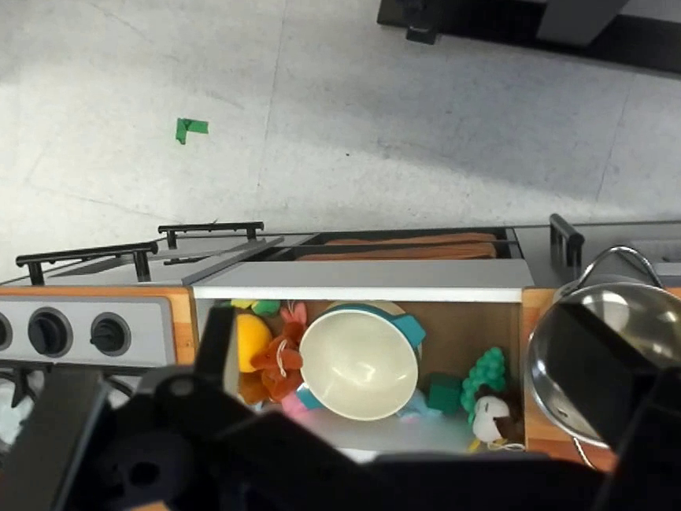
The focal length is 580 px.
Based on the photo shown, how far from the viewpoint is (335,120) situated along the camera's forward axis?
44.44 inches

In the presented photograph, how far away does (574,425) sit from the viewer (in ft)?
1.57

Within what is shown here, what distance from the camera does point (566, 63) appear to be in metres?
1.01

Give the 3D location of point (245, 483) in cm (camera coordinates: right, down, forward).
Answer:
(-1.6, 3.9, 9.7)

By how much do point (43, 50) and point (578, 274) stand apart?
121.0 centimetres

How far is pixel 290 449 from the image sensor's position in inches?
3.63

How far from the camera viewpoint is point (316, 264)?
712 mm

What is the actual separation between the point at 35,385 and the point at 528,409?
1.756ft

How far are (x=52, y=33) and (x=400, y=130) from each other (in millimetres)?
803

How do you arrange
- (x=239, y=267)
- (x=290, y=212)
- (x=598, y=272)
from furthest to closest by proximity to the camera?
(x=290, y=212)
(x=239, y=267)
(x=598, y=272)

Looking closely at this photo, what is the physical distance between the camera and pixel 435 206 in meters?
1.12

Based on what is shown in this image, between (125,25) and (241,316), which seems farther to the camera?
(125,25)

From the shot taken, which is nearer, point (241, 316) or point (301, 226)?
point (241, 316)

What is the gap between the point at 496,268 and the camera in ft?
2.09

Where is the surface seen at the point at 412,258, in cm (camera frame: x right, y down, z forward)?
(9.5, 0.4, 78.1)

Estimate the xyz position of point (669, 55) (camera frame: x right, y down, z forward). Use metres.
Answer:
(0.517, -0.315, 0.951)

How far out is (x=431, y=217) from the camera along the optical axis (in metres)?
1.12

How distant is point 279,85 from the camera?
114.3cm

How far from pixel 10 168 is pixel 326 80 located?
2.625 feet

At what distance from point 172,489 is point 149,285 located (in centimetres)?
55.8

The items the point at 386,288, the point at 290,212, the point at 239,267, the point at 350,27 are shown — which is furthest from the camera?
the point at 290,212

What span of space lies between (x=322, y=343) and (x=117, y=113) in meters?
0.88

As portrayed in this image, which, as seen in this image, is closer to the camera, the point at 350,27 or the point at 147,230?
the point at 350,27
